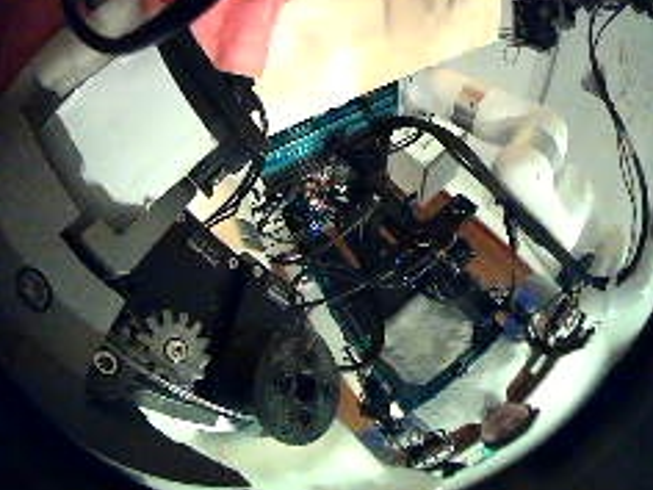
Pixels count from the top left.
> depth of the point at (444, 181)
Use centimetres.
132.6 centimetres
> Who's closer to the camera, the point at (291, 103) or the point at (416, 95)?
the point at (291, 103)
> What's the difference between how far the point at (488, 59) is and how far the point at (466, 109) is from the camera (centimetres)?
31.5 centimetres
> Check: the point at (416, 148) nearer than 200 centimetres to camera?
yep
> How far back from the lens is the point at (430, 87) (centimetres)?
28.6 centimetres
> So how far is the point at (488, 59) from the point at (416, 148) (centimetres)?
62.2 centimetres
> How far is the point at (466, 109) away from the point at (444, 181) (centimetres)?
122.3 centimetres
